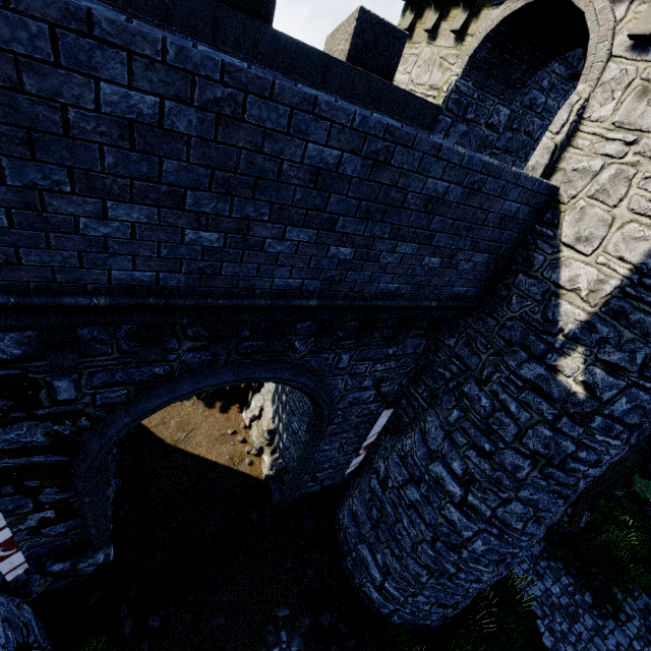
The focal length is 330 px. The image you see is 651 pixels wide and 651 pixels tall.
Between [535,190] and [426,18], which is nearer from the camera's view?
[535,190]

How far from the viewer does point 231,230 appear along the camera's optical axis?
3.80 m

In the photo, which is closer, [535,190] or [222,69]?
[222,69]

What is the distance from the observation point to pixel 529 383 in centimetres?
626

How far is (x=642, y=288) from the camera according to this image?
4.98 m

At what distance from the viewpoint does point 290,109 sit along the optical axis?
328cm

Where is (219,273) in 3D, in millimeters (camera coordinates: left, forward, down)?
(1330, 4074, -656)

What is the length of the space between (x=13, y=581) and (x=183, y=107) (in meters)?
9.65

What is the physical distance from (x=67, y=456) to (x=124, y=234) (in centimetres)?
452

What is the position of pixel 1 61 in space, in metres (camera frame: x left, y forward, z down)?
(2.31, 2.32, -1.88)

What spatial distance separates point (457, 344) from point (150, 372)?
6.54 meters

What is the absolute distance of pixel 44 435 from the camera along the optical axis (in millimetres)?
5098

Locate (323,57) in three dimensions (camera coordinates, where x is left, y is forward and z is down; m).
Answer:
(0.03, 6.20, -5.11)

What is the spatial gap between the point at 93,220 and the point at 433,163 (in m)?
4.09

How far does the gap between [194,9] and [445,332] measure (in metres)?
7.79

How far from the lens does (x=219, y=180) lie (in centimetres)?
341

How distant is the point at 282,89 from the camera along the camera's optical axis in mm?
3139

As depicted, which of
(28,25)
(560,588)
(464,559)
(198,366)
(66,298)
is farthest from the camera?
(560,588)

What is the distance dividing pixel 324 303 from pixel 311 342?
149 cm

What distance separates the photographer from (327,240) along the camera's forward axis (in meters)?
4.45

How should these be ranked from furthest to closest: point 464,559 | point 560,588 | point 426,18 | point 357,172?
point 560,588, point 426,18, point 464,559, point 357,172

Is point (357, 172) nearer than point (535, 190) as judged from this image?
Yes

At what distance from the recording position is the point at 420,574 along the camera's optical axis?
322 inches
